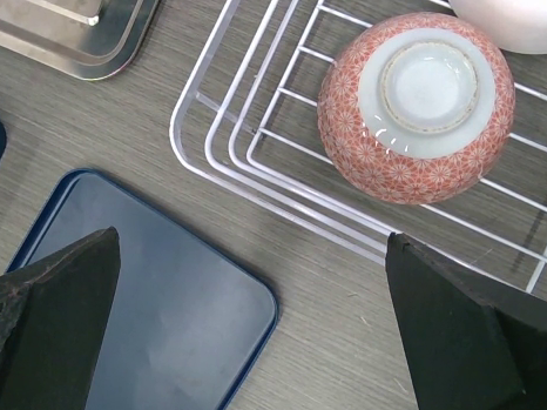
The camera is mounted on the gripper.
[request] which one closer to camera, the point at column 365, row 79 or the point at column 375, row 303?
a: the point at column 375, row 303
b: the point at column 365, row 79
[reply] b
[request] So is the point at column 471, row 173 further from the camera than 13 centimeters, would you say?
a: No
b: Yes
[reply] b
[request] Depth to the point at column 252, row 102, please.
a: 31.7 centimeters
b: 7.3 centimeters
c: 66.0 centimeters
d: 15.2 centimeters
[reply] a
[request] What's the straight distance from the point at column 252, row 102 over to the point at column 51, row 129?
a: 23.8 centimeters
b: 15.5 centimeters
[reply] b
